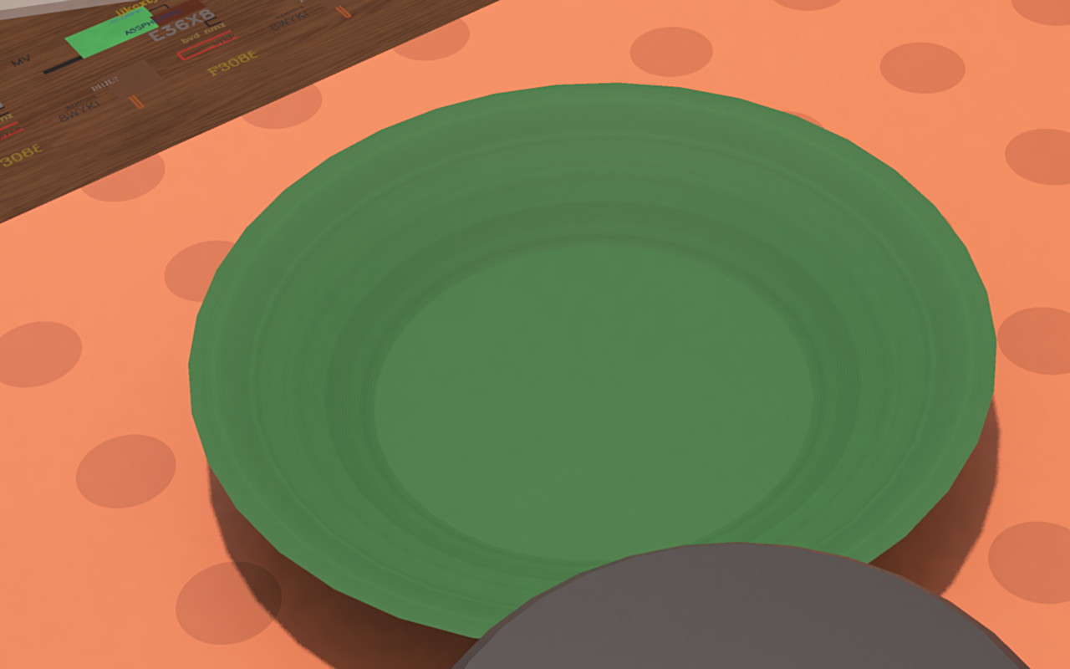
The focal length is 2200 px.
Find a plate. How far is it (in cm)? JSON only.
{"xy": [586, 348], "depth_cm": 43.6}
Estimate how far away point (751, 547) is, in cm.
21.8
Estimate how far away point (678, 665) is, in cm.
20.8
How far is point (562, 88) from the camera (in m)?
0.468
